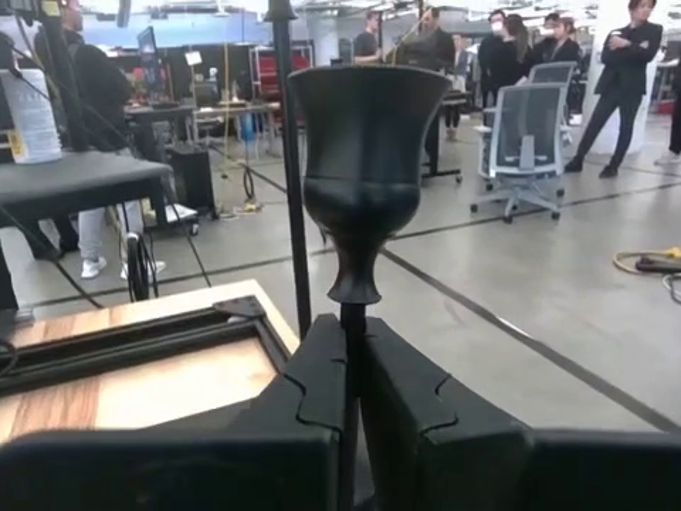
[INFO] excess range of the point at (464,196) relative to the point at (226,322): 374cm
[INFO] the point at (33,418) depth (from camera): 44cm
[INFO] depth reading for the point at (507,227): 352cm
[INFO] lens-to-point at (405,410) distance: 7cm
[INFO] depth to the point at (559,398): 176cm
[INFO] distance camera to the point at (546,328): 223cm
